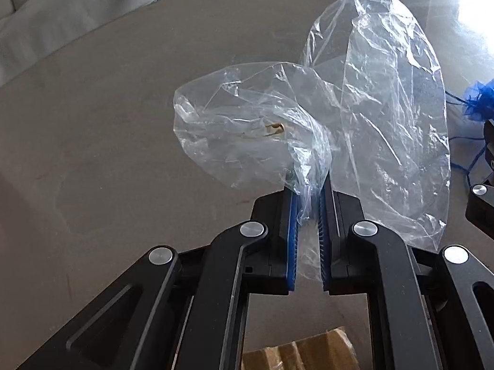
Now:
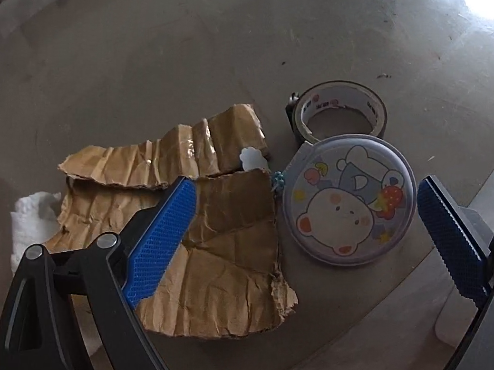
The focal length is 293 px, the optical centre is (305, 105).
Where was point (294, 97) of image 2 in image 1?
hidden
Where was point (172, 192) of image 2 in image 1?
on the gripper
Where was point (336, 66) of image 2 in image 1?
hidden
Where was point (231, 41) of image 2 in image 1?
hidden
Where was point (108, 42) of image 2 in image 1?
[135, 160]
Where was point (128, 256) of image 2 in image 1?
on the gripper
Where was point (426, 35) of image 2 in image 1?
out of view
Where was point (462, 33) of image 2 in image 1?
out of view
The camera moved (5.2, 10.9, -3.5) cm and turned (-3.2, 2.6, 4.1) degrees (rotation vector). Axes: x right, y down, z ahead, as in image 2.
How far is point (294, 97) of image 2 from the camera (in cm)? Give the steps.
In image 1: hidden, so can't triangulate
Depth ≈ 17.5 cm
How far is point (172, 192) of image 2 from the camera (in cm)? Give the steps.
In image 1: it moves with the camera, so can't triangulate
Depth ≈ 9.4 cm
